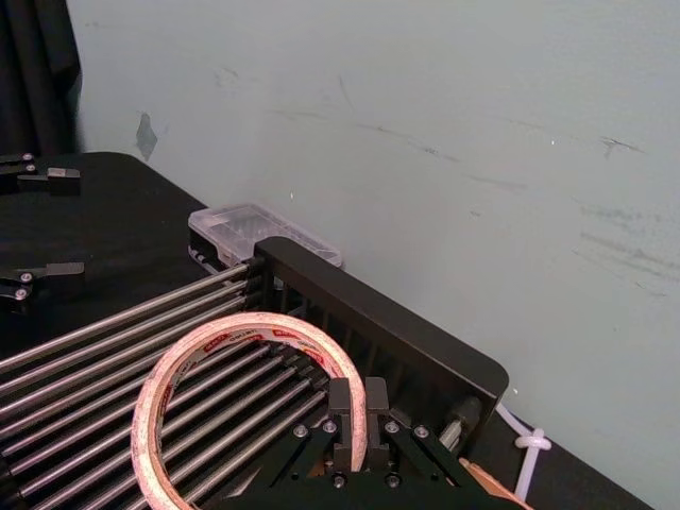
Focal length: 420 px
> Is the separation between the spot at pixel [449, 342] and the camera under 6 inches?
No
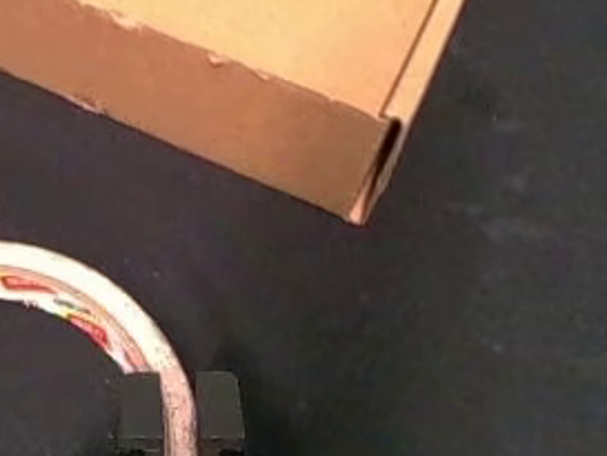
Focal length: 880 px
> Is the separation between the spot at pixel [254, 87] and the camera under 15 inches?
Yes
